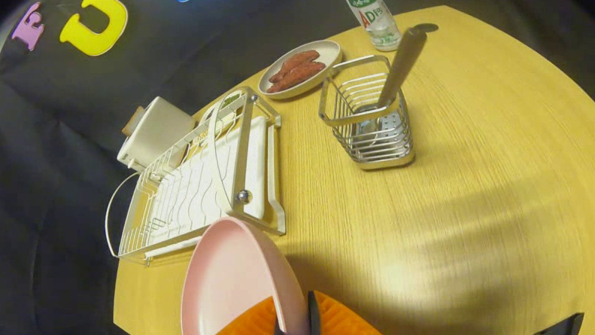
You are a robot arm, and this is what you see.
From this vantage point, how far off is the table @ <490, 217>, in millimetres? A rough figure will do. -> Roughly 160 mm from the viewpoint.
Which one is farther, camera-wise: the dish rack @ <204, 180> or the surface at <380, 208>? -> It's the dish rack @ <204, 180>.
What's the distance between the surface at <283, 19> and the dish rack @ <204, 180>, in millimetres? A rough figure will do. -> Close to 517 mm.
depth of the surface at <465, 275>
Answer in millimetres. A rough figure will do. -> It's roughly 144 mm from the lens.
